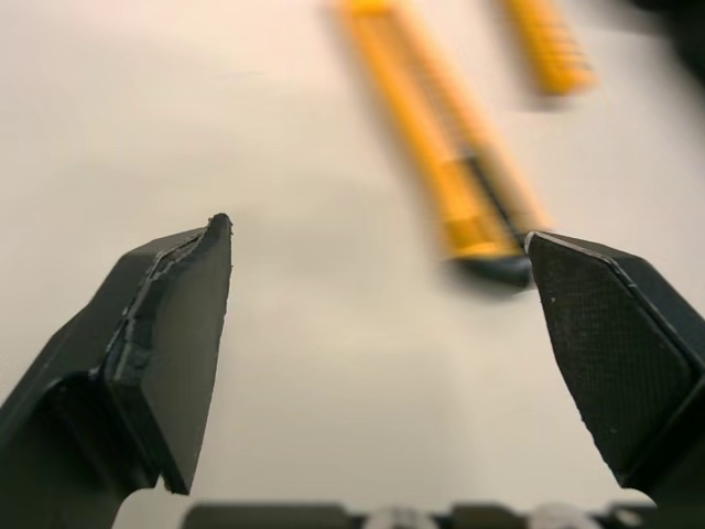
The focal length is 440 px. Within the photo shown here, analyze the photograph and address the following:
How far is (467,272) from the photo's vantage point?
5.70 inches

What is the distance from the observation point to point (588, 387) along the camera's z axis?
7.5 cm

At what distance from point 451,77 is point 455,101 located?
13 mm

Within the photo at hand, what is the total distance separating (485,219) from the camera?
0.152 meters

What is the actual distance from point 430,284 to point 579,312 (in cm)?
6.1

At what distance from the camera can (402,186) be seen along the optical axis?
15.5cm

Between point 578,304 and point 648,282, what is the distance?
0.046ft

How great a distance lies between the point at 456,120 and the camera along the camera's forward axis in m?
0.170

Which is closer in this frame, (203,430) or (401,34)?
(203,430)

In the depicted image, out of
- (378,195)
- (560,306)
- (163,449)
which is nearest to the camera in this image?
(163,449)

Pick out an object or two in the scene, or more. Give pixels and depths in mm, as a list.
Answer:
- knife (458, 175): 158 mm

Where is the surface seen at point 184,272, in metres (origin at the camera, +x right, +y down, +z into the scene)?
(-0.026, 0.001, 0.067)

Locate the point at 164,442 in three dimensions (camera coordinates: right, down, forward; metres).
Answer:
(-0.026, 0.025, 0.060)

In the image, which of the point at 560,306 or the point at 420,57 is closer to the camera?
the point at 560,306

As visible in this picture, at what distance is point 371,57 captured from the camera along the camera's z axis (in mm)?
178

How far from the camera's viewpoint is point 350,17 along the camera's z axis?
7.47 inches

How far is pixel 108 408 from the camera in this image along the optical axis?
0.055m

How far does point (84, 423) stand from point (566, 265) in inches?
3.29
